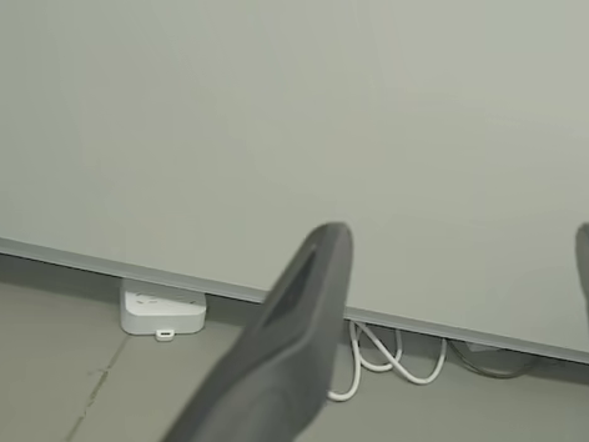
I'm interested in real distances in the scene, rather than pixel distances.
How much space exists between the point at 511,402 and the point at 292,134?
0.483 meters

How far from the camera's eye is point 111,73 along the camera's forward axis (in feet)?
2.205

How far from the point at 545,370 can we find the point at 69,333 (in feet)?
2.108

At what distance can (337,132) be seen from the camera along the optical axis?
0.675 metres

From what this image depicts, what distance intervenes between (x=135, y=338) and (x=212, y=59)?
0.358 metres

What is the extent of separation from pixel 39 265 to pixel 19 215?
0.433 feet

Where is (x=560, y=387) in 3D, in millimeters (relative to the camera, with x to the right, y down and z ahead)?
(393, 258, 860)

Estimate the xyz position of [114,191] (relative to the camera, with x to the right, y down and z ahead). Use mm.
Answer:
(-188, -33, 746)

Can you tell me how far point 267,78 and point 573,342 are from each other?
54.4 centimetres

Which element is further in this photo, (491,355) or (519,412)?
(491,355)

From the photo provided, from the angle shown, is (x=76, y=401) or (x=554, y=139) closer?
(x=554, y=139)

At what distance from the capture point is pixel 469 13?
23.11 inches

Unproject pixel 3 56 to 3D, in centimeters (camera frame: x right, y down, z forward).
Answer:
(-27.2, -15.9, 67.8)

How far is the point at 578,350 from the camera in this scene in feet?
2.646

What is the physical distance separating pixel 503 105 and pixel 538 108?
40mm

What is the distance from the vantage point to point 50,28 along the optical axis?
65.6 cm

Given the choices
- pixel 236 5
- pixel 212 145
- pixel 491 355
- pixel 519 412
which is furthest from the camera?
pixel 491 355

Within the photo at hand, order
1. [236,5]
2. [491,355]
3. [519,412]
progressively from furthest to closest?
[491,355], [519,412], [236,5]

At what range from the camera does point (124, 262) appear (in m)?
0.796

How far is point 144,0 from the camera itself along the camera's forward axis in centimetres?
62.9

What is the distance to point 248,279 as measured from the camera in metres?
0.793

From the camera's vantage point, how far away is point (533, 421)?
0.795 metres

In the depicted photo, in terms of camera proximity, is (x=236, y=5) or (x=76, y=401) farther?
(x=76, y=401)
